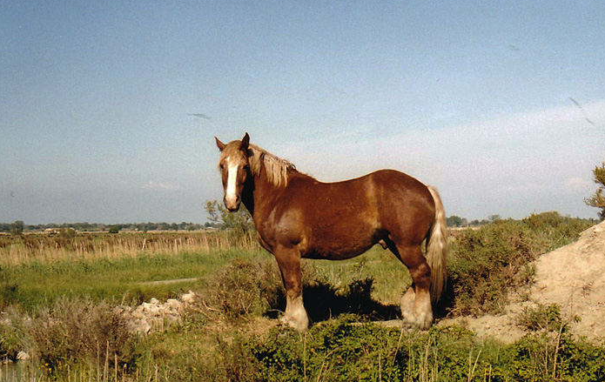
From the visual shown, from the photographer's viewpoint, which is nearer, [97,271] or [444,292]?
[444,292]

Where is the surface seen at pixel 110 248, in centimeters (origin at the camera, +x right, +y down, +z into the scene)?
(-972, 291, 2743)

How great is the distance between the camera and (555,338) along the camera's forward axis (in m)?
5.99

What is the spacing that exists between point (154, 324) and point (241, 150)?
460 centimetres

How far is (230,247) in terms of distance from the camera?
1127 inches

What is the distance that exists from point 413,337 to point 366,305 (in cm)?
395

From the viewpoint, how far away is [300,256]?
7772 mm

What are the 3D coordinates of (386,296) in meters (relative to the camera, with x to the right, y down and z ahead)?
(1.66, 2.09, 11.02)

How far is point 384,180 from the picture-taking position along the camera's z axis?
7.62 m

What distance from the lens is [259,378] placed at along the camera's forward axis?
4988 mm

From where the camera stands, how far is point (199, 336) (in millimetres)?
8560

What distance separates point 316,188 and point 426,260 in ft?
6.02

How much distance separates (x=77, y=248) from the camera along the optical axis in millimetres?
26737

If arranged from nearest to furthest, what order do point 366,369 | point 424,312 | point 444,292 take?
1. point 366,369
2. point 424,312
3. point 444,292

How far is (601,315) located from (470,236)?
2.87 meters

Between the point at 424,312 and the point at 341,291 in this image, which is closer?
the point at 424,312

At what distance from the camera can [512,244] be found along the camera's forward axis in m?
9.53

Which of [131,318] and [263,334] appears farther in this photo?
[131,318]

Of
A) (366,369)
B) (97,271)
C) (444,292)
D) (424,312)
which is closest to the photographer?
(366,369)

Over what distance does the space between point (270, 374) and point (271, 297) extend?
4.74 meters

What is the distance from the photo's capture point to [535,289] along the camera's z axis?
8.73m

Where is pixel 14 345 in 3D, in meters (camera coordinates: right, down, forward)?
(-5.67, 3.05, 10.60)

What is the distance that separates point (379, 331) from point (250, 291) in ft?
14.4
